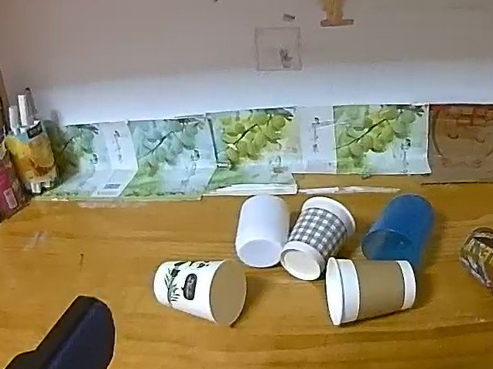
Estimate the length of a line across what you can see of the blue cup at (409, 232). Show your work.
Real size ~ 6.5 cm
Edges: (377, 220), (427, 240)
Apparent size = sqrt((427 - 377)**2 + (240 - 220)**2) = 54 px
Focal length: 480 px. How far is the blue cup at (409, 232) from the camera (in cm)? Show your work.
Distance from the camera = focal length * real size / apparent size = 480 * 6.5 / 54 = 57.8 cm
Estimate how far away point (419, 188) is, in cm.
72.0
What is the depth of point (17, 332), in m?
0.475
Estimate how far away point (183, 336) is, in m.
0.478
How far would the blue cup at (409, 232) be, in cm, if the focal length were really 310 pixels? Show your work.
Distance from the camera = focal length * real size / apparent size = 310 * 6.5 / 54 = 37.3 cm
